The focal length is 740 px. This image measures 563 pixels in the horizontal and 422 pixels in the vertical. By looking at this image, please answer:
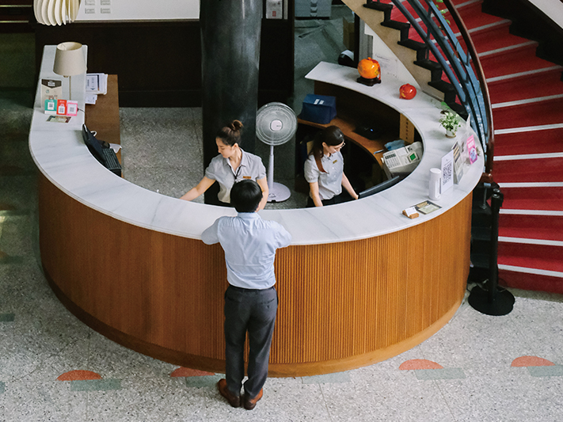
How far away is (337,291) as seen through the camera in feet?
15.5

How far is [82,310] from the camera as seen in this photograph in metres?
5.37

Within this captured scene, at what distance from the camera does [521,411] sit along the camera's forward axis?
466cm

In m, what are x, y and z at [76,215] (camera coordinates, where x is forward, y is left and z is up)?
(5.07, 1.41, -0.03)

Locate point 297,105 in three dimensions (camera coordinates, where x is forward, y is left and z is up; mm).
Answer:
(9773, -210, 1395)

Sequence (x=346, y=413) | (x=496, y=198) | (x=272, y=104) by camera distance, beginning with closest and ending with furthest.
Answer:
1. (x=346, y=413)
2. (x=496, y=198)
3. (x=272, y=104)

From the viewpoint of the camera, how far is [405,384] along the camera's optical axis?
4879 millimetres

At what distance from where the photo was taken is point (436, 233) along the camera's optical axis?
5014 mm

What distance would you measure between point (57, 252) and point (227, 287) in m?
1.64

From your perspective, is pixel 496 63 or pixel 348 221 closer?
pixel 348 221

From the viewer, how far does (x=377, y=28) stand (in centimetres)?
743

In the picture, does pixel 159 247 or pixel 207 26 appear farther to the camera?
pixel 207 26

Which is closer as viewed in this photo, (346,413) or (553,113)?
(346,413)

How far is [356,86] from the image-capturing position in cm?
743

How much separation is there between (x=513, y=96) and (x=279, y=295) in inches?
150

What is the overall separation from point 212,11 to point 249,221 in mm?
2232

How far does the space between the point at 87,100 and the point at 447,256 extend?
420 centimetres

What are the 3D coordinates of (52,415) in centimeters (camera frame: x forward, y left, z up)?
(450, 139, -124)

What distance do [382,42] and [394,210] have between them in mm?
3040

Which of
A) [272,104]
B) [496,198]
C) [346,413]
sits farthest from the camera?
[272,104]

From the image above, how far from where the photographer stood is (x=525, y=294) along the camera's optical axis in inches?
235

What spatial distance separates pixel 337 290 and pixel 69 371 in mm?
1854

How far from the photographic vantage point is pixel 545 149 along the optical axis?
22.2 feet
